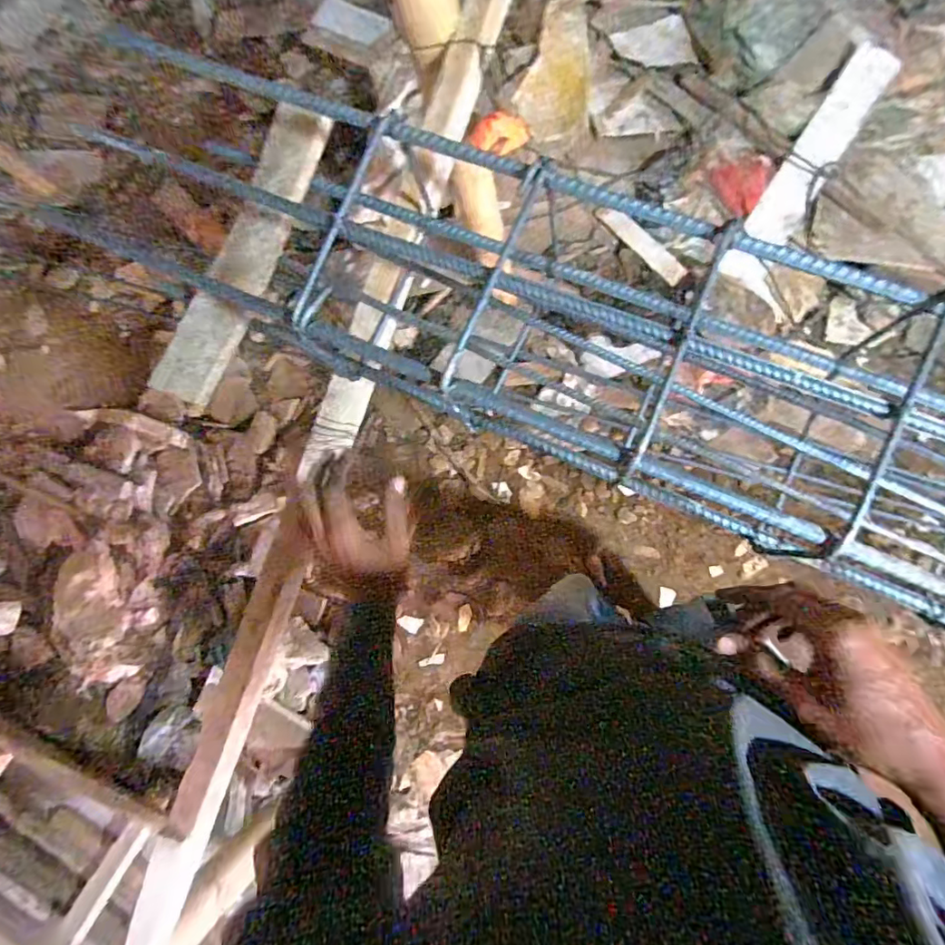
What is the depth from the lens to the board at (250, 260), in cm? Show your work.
Opposite edges: (309, 112), (168, 413)
Physical span parallel to the image plane ≈ 37.6 cm
Span in the image = √((309 − 168)² + (413 − 112)²) = 332 px
Focal length ≈ 530 px
Depth = focal length × physical span ÷ span in the image = 530 × 37.6 ÷ 332 = 60.0 cm
